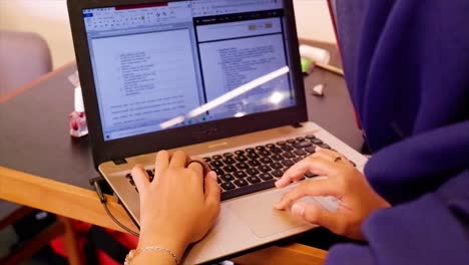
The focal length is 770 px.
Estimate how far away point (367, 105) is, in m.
0.803
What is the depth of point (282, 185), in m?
0.994
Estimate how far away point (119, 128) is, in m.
1.053
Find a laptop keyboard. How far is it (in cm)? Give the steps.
Pixel: (256, 165)
Edges: (137, 191), (330, 147)
Size in the image = sqrt((330 - 137)^2 + (191 - 147)^2) = 198 px
True size: about 27.0 cm
Depth = focal length * true size / size in the image = 770 * 27.0 / 198 = 105.0 cm
